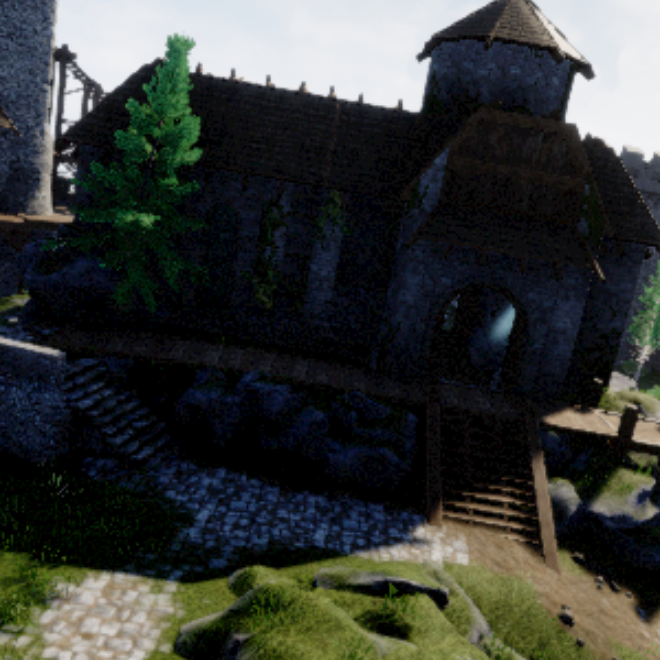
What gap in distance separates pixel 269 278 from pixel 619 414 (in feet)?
43.8

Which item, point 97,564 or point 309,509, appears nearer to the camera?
point 97,564

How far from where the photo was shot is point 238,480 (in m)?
18.5

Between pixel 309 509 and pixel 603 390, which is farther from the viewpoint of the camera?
pixel 603 390

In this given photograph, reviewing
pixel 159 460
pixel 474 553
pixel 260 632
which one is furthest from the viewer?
pixel 159 460

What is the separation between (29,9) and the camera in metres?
37.2

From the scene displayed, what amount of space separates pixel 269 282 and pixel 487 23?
39.9ft

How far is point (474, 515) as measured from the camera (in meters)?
18.6

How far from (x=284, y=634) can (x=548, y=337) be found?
1552 centimetres

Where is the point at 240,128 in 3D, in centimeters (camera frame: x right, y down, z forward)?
(-324, -729, 2588)

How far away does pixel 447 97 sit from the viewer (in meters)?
26.2

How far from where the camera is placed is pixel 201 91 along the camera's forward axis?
1037 inches

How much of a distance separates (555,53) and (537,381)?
1143cm

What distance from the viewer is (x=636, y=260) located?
26.1 meters

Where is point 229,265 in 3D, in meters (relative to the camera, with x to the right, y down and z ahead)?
(-3.79, -2.43, 26.79)

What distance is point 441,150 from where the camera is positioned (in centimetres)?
2253

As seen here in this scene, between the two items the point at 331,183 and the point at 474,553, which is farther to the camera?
the point at 331,183

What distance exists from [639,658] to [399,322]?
39.1ft

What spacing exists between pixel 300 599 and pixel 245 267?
16.4 meters

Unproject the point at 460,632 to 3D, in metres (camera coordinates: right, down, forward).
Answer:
(2.53, 5.85, 13.41)

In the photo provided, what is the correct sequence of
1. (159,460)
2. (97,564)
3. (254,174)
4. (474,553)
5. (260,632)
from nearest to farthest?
(260,632)
(97,564)
(474,553)
(159,460)
(254,174)

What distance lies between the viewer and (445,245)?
75.9 feet

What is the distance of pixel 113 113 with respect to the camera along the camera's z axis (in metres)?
25.7
